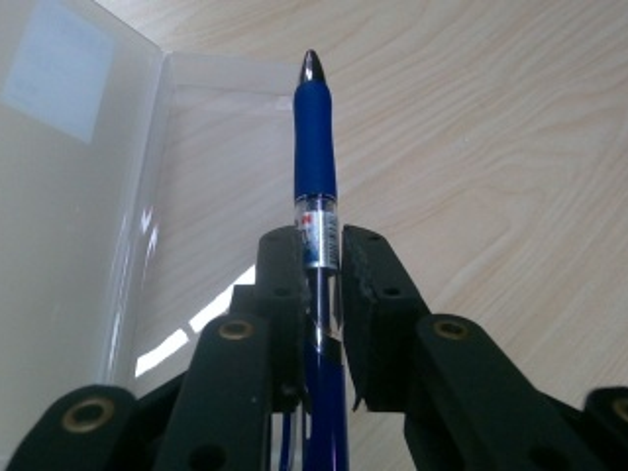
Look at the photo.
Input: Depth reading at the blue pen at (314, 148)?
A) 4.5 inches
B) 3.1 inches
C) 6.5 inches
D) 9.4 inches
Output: A
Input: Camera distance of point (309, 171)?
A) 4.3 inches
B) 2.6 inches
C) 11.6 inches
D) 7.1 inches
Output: A
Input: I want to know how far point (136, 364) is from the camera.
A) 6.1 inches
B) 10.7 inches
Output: A
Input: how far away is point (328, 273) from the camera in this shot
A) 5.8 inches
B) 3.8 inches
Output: B
